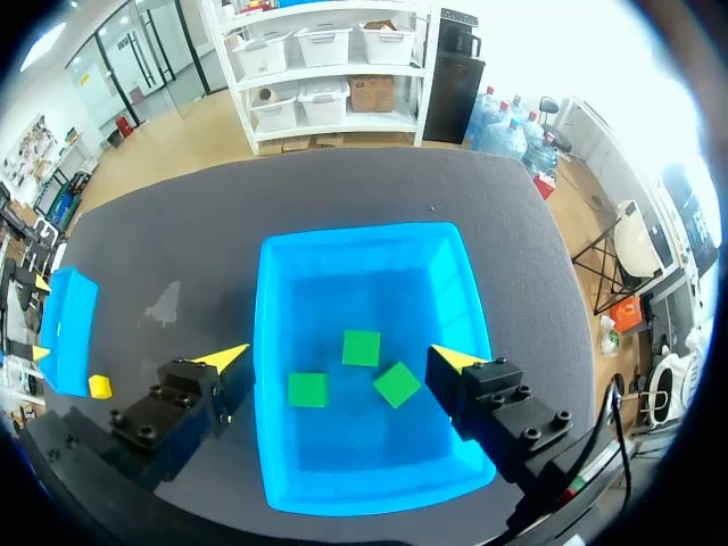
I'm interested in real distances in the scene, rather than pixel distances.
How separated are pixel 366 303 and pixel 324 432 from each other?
0.136 meters

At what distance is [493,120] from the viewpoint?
3.407 feet

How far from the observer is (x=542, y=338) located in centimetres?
20.9

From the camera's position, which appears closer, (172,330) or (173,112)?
(172,330)

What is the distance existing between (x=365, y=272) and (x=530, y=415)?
0.677 ft

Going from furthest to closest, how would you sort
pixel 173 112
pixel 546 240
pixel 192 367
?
pixel 173 112, pixel 546 240, pixel 192 367

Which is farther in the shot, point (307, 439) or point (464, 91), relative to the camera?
point (464, 91)

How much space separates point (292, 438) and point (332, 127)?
1.511 meters

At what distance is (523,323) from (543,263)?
98mm

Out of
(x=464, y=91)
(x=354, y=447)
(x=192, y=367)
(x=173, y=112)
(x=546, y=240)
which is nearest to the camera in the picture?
(x=192, y=367)

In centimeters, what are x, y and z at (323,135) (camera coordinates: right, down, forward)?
(-17.1, -85.3, 141.4)

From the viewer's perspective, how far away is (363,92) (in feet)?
3.964

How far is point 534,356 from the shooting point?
20.1 cm

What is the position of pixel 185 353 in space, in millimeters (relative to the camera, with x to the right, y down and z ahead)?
(-193, 104, 222)

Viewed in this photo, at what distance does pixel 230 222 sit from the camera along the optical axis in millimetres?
300

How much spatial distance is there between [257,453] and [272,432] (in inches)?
3.19

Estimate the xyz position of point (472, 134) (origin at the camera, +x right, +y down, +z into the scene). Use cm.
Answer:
(84.2, -89.6, 131.2)

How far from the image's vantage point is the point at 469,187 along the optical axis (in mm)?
307

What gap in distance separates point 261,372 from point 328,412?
0.086 metres

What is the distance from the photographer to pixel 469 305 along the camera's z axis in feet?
0.551

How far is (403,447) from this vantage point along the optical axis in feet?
0.571

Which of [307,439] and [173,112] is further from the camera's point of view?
[173,112]

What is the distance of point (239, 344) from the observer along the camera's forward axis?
8.97 inches
